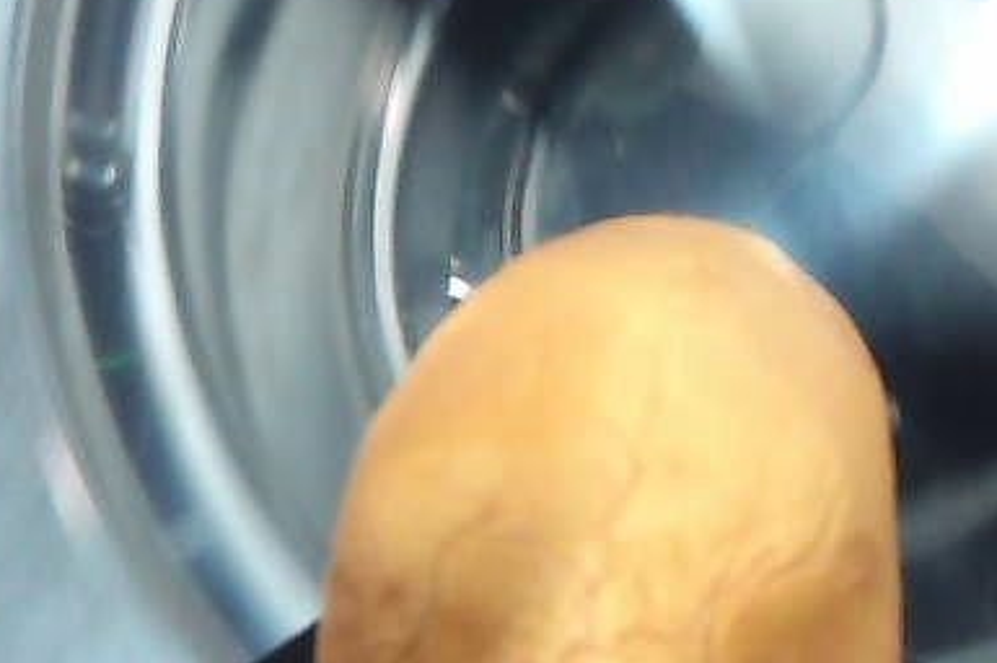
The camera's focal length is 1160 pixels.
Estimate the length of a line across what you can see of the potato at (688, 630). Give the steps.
True size ≈ 4.9 cm
Edges: (322, 622), (899, 636)
Size in pixels = √((899 − 322)² + (636 − 622)²) = 577 px
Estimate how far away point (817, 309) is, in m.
0.109
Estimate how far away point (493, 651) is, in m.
0.086
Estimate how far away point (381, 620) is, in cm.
9.2
